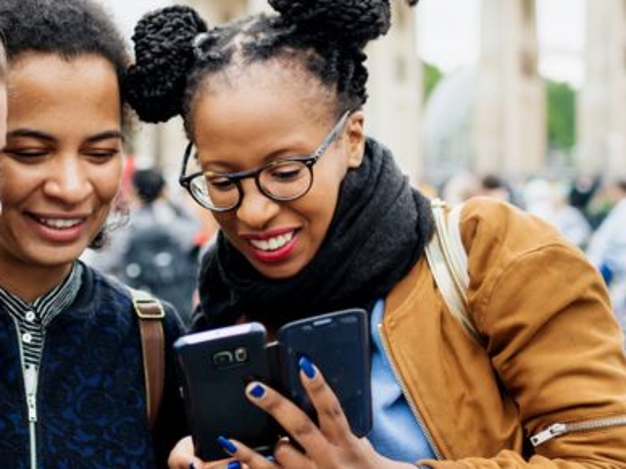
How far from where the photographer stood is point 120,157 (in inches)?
106

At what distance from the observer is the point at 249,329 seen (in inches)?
78.2

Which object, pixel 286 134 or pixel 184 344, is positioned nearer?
pixel 184 344

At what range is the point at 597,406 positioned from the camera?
7.26 feet

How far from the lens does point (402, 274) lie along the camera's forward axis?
245 centimetres

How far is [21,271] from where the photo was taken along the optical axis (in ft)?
8.61

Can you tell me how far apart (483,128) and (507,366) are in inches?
1849

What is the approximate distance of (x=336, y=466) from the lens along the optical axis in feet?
6.51

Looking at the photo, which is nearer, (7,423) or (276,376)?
(276,376)

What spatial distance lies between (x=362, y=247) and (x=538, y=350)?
44 centimetres

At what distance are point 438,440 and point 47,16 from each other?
4.24 ft

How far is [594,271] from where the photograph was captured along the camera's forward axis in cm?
232

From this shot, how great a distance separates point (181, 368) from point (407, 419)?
0.58 meters

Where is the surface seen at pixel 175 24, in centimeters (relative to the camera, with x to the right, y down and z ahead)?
(-32, -49, 258)

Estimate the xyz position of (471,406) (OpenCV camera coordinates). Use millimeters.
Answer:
(331, 360, 2326)

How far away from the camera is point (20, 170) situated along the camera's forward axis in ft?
8.07

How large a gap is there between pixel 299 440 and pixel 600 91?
46131mm

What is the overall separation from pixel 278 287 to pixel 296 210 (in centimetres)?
17

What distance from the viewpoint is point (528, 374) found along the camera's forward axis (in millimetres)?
2241

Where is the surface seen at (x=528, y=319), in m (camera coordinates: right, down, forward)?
(0.43, 0.17, 2.23)

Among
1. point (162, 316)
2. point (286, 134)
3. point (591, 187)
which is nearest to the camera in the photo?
point (286, 134)

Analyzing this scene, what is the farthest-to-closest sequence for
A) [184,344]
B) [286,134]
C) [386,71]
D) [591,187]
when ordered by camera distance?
[386,71]
[591,187]
[286,134]
[184,344]

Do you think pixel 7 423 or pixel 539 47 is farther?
pixel 539 47
